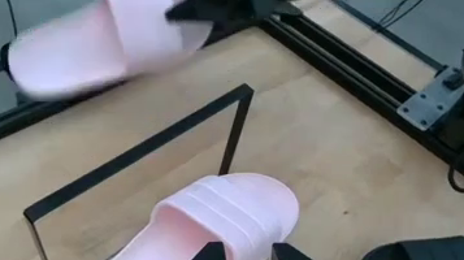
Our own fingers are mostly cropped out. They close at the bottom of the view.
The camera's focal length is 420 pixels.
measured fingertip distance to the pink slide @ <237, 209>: 25.7 centimeters
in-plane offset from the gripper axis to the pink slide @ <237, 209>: right: 1.3 centimeters, down: 9.1 centimeters
